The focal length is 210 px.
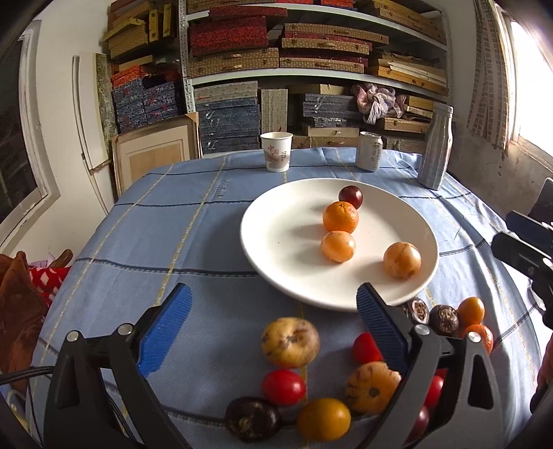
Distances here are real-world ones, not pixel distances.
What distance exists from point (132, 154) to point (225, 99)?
0.685m

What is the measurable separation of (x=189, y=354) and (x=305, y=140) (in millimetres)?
1308

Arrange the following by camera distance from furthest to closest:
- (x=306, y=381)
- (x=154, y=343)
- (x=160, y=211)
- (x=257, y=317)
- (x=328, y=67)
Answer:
(x=328, y=67), (x=160, y=211), (x=257, y=317), (x=306, y=381), (x=154, y=343)

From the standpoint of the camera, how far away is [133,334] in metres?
0.063

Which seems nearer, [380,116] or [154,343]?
[154,343]

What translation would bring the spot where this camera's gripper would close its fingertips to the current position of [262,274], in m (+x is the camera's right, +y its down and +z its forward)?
(-0.010, 0.008, 0.062)

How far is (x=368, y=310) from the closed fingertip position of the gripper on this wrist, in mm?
61

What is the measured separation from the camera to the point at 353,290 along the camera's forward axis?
0.201 m

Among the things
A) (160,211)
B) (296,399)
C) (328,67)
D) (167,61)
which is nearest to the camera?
(296,399)

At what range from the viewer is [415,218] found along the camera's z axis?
26.1 centimetres

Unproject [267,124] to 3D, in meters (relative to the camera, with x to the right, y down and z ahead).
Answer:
(-0.038, -0.648, 1.218)

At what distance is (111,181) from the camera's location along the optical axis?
1.168 meters

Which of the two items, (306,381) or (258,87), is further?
(258,87)

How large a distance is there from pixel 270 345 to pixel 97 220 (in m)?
1.461

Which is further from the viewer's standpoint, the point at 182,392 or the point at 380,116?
the point at 380,116

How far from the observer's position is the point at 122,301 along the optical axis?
0.657 feet

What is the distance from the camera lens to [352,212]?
25.6 centimetres

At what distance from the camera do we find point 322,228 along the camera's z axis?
0.948 ft

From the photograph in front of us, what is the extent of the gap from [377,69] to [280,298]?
1410 mm

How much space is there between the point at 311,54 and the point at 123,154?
1349mm

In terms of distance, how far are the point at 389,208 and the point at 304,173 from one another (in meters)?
0.219

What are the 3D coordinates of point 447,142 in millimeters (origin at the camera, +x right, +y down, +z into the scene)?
(393, -194, 330)

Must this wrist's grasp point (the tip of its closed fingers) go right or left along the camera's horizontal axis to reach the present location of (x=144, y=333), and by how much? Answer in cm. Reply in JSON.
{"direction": "left", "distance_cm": 5.1}

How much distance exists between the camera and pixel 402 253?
0.193m

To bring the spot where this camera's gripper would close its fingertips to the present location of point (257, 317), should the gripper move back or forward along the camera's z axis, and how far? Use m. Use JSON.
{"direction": "forward", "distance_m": 0.065}

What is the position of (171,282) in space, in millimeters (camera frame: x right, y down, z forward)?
(-122, 66, 230)

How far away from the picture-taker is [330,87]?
1.107 meters
